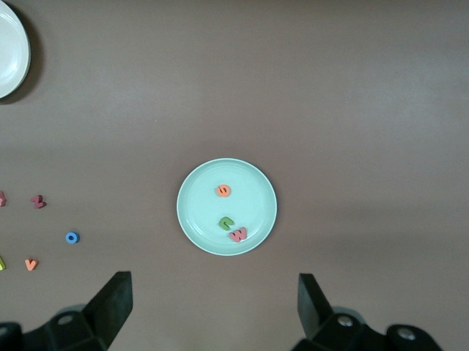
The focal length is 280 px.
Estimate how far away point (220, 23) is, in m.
0.540
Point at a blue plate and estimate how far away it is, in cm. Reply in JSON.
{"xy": [250, 206], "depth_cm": 57.9}
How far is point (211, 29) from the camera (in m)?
0.543
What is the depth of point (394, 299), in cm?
60.0
